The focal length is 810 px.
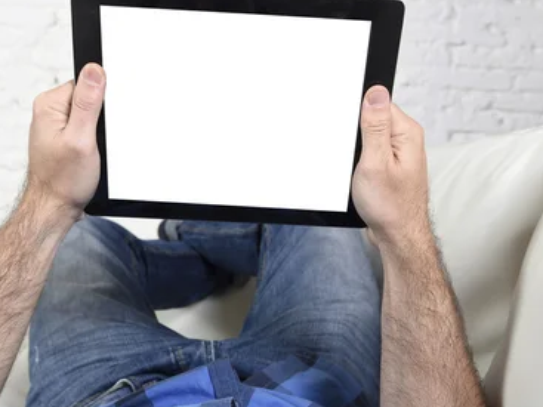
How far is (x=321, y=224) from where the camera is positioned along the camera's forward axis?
875 millimetres

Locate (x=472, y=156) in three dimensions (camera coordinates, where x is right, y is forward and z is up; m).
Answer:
(0.26, 1.06, 0.06)

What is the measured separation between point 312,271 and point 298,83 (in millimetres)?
308

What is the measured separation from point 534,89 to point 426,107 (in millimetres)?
259

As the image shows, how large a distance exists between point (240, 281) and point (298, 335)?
1.14 ft

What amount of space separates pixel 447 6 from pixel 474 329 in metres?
1.21

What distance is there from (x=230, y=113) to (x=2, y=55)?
128cm

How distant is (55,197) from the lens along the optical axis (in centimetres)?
85

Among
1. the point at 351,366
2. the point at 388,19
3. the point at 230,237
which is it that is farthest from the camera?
the point at 230,237

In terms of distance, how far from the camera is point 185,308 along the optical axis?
126 cm

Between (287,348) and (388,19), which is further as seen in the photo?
(287,348)

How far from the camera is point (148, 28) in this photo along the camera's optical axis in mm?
776

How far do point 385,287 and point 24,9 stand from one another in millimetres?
1368

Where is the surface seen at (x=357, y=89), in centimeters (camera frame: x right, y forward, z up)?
(8, 81, 11)

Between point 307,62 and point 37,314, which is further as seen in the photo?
point 37,314

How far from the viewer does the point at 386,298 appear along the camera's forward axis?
0.87 meters

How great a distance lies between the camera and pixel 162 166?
84 centimetres

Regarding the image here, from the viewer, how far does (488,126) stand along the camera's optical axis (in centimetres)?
201

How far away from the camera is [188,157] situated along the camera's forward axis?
0.84 metres

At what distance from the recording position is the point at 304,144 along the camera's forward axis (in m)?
0.84

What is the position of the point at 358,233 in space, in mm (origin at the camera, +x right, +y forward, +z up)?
(123, 1159, -42)

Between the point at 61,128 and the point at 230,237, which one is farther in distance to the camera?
the point at 230,237

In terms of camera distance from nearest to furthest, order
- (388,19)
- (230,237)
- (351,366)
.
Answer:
(388,19) → (351,366) → (230,237)
